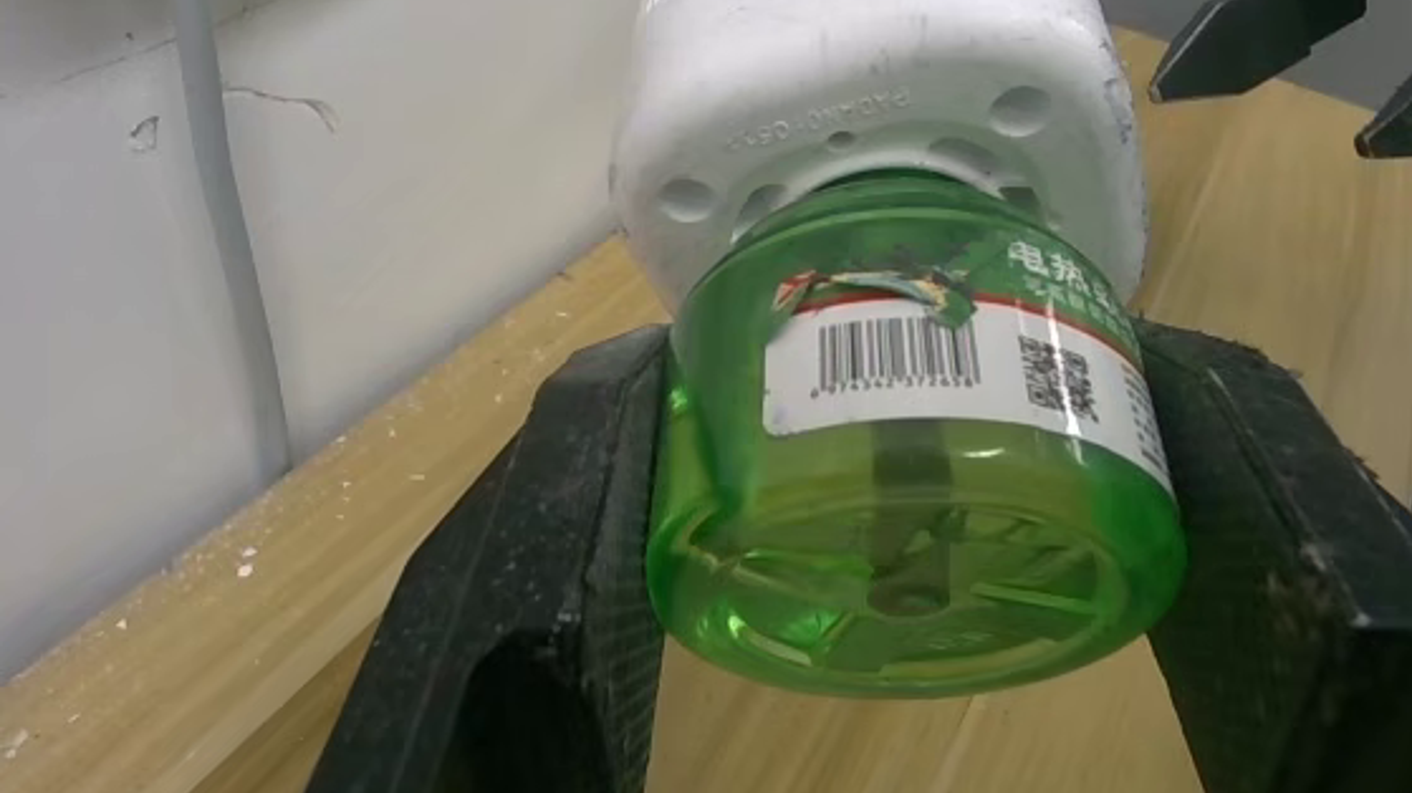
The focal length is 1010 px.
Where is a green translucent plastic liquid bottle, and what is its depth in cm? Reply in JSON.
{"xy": [918, 498], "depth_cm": 6.3}
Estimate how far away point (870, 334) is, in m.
0.067
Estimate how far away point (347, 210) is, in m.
0.264
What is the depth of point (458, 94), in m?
0.283
